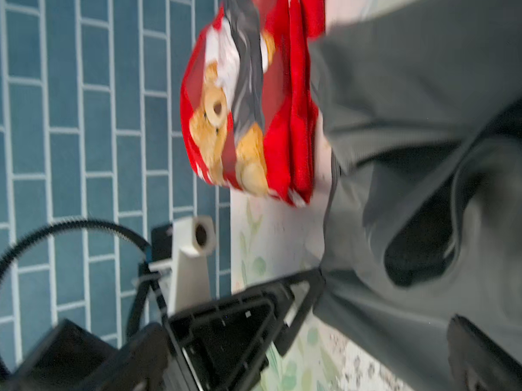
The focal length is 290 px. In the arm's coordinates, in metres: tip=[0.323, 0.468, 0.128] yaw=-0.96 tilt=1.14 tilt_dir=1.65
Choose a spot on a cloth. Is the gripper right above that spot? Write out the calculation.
Cloth: pixel (248, 107)
Spot straight below the gripper: (484, 275)
Error right in the picture ~ -0.187 m
Error up in the picture ~ 0.106 m
Picture right, in the arm's axes = (cos(yaw), sin(yaw)) = (cos(-0.96), sin(-0.96)) = (0.574, -0.819)
Picture up, in the arm's axes = (-sin(yaw), cos(yaw)) = (0.819, 0.574)
Move = error right * picture right + error up * picture up = -0.187 * (0.574, -0.819) + 0.106 * (0.819, 0.574) = (-0.021, 0.214) m
New position = tip + move = (0.323, 0.468) + (-0.021, 0.214) = (0.302, 0.682) m
Length of the move = sqrt((-0.021)**2 + 0.214**2) = 0.215 m
Lined up (within 0.02 m)? 0.215 >= 0.02, so no
